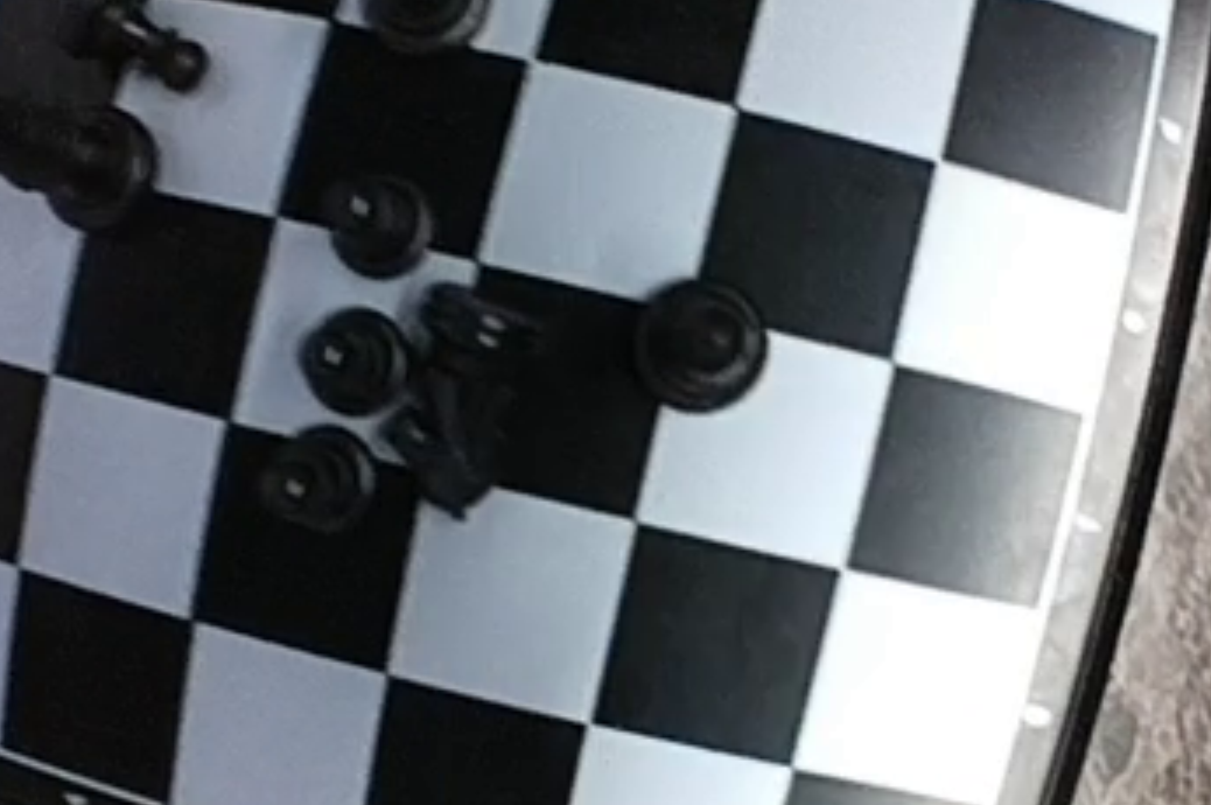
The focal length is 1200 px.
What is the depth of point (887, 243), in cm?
17.7
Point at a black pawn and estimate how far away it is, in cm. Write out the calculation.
Pixel: (698, 341)
Edge pixels: (638, 346), (768, 346)
Size in the image = 768 - 638 = 130 px
Physical size ≈ 1.8 cm
Depth = focal length * physical size / size in the image = 1200 * 1.8 / 130 = 16.6 cm
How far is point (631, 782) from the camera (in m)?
0.177
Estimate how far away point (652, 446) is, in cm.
17.5
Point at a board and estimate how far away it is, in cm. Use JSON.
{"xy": [785, 631], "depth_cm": 17.8}
